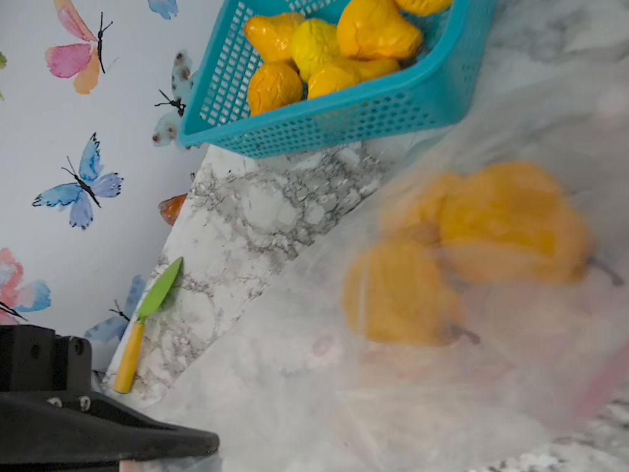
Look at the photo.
**Depth difference? pixel column 171, row 88 vs. pixel column 335, row 31.**
Something like 17.0 cm.

**Tell me how far into the scene pixel column 89, row 256 sits, measured from the camera.**
Around 61.9 cm.

**Assess if pixel column 174, row 445 is at a larger distance from the camera than pixel column 323, row 53. True or false?**
False

**Depth reading at pixel column 87, row 470?**
Roughly 12.2 cm.

**Is pixel column 543, row 244 nearer than 20 cm to the camera or not? True or false?**
False

